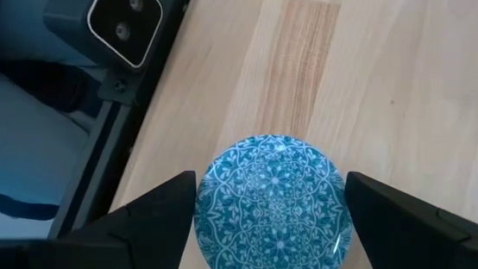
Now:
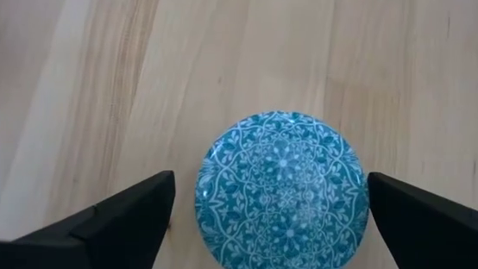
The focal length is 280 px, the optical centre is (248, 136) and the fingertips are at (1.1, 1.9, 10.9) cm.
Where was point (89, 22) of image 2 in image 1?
[274, 46]
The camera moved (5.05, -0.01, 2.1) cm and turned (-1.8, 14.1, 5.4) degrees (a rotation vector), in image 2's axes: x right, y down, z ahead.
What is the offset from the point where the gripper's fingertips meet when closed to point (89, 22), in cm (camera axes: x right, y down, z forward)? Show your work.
Match in image 1: (274, 46)
Lens distortion: small
Without the rotation = (274, 46) rotated by (1.8, -14.1, -5.4) degrees = (195, 36)
Disparity in x = 195 - 89 = 106 px
Pixels from centre = 195 - 248 = -53 px
Depth = (focal length * move right - pixels from centre * move ahead) / disparity = (280 * 5.05 - (-53) * 2.1) / 106 = (1414 - (-111.3)) / 106 = 1525.3 / 106 = 14.4 cm
Right of the camera = (x - centre x) * depth / focal length = (89 - 248) * 14.4 / 280 = -8.2 cm
Down from the camera = (y - centre y) * depth / focal length = (22 - 136) * 14.4 / 280 = -5.9 cm
Offset = (right, down, depth) - fingertips = (-8.2, -5.9, 14.4) - (1.1, 1.9, 10.9) = (-9.3, -7.8, 3.5) cm
Between the fingers? no
